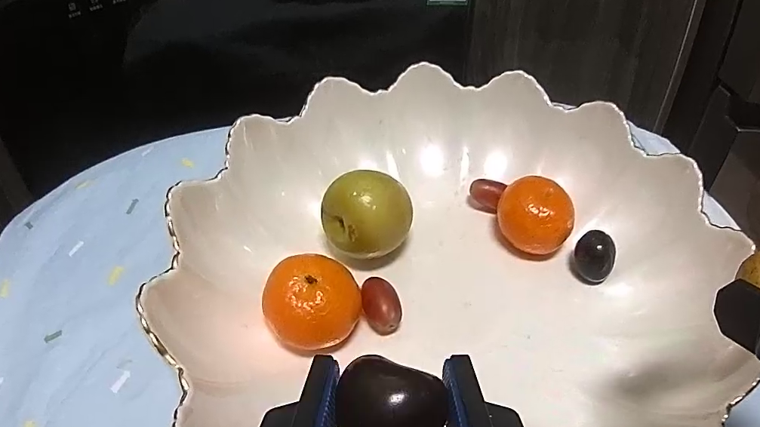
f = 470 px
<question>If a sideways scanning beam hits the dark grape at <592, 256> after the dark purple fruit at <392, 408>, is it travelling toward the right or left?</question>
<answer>right</answer>
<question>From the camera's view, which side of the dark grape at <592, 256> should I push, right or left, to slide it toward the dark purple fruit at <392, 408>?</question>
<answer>right</answer>
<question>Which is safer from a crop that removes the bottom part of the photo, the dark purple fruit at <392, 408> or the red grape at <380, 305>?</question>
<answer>the red grape</answer>
